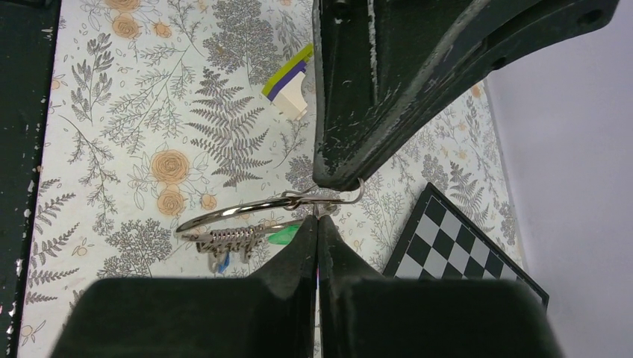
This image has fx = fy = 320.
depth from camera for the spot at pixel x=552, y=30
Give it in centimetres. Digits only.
11.7

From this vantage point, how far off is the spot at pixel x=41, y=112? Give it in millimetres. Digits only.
317

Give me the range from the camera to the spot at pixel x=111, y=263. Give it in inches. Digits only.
12.3

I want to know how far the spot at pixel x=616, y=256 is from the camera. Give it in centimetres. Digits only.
48.9

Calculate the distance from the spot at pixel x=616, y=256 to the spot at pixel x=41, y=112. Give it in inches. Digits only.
30.4

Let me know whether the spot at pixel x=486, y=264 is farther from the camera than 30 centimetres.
yep

